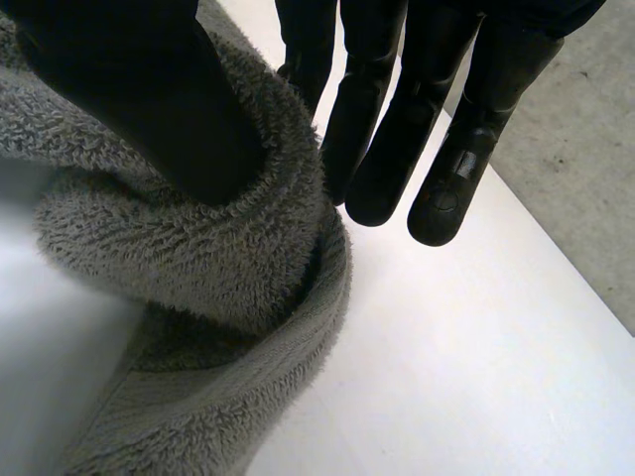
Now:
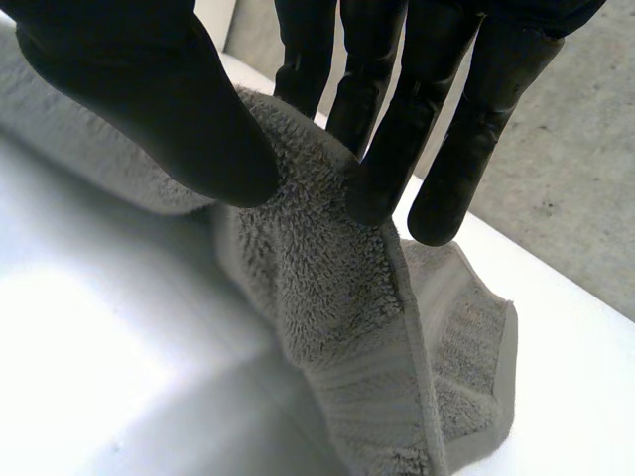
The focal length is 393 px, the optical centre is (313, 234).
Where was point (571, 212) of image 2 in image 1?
[578, 173]
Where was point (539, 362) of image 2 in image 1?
[502, 303]
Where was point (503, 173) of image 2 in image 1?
[525, 116]
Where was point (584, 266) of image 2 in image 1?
[571, 230]
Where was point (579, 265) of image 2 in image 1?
[567, 228]
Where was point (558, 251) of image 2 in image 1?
[551, 210]
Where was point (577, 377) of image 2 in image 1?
[533, 325]
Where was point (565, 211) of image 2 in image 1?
[573, 171]
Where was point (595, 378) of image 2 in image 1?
[548, 330]
